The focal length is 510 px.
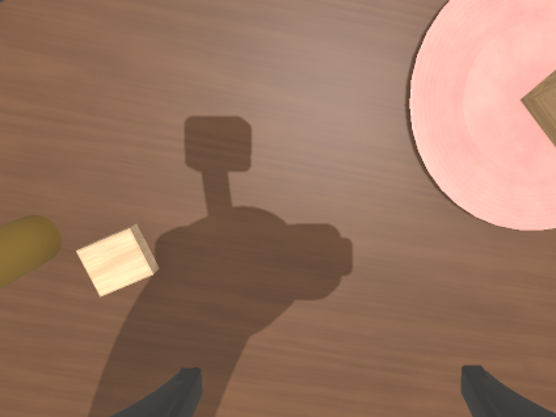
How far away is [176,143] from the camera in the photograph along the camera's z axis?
0.401 meters

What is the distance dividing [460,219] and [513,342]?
11.9 centimetres

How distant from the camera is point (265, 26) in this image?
0.384 metres

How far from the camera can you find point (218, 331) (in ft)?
1.400

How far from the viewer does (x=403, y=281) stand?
414 millimetres

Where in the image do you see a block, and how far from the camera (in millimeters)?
[117,260], 398 millimeters

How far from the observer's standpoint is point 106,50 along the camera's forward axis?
1.282ft

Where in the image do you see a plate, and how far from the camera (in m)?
(514, 55), 0.377 m

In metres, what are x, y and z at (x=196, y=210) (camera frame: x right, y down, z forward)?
(-0.063, 0.002, 0.410)

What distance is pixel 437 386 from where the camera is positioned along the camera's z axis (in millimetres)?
430

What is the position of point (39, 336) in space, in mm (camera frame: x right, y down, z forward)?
(-191, 103, 432)

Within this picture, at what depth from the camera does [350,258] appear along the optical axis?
413 millimetres

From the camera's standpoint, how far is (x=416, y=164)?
0.397 m
